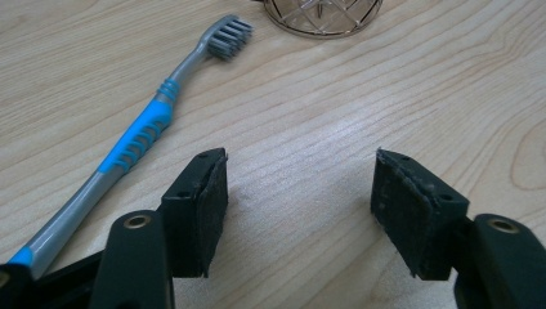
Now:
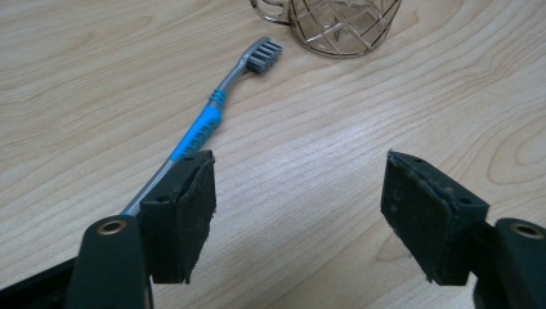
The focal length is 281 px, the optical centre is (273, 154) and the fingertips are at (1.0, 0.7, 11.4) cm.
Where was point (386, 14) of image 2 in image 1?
out of view
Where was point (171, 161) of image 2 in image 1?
[100, 173]
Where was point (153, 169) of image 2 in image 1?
[79, 183]
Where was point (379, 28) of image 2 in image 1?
[369, 1]
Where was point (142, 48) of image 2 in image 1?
[84, 33]
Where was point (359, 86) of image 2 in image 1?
[347, 72]
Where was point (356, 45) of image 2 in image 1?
[342, 23]
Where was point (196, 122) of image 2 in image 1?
[136, 122]
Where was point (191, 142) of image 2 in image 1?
[127, 147]
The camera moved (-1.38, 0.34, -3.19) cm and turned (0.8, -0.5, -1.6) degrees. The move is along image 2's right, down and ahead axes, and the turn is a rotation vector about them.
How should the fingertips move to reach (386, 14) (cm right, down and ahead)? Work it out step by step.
In image 1: out of view, so can't triangulate
Depth ≈ 16.7 cm
Right of the camera = (x - centre x) · depth / focal length = (386 - 273) · 16.7 / 281 = 6.7 cm
Down from the camera = (y - centre y) · depth / focal length = (14 - 154) · 16.7 / 281 = -8.3 cm
From the fingertips = (right, down, depth) - fingertips = (6.7, -8.3, 16.7) - (1.0, 0.7, 11.4) = (5.7, -9.0, 5.3) cm
Between the fingers? no
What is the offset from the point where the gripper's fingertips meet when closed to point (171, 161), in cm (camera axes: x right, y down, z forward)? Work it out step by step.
In image 1: (100, 173)
Lens distortion: small
With the camera's turn undone = (100, 173) rotated by (-0.8, 0.5, 1.6) degrees = (103, 172)
Disparity in x = 103 - 171 = -68 px
Pixels from centre = 103 - 273 = -170 px
Depth = (focal length · move right - pixels from centre · move ahead) / disparity = (281 · (-1.38) - (-170) · (-3.19)) / (-68) = (-387.78 - 542.3) / (-68) = -930.08 / (-68) = 13.7 cm
Right of the camera = (x - centre x) · depth / focal length = (171 - 273) · 13.7 / 281 = -5.0 cm
Down from the camera = (y - centre y) · depth / focal length = (161 - 154) · 13.7 / 281 = 0.3 cm
From the fingertips = (right, down, depth) - fingertips = (-5.0, 0.3, 13.7) - (1.0, 0.7, 11.4) = (-6.0, -0.4, 2.3) cm
Between the fingers? no
